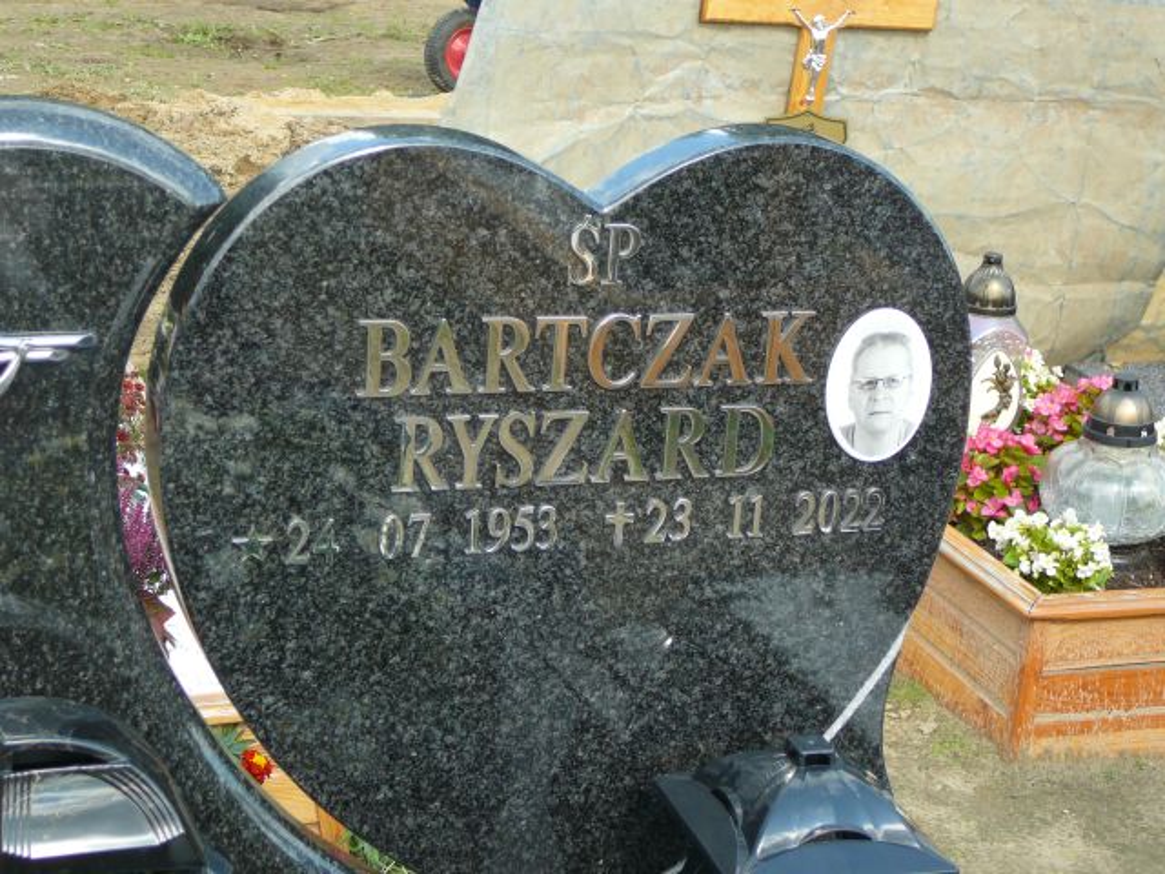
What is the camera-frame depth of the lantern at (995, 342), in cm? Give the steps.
Edges: (994, 251), (1000, 428)
Real size across the line of sight ~ 29.4 cm
Size in the image = sqrt((1000 - 994)**2 + (428 - 251)**2) = 177 px
Focal length ~ 2390 px
Distance = focal length * real size / size in the image = 2390 * 29.4 / 177 = 397.0 cm
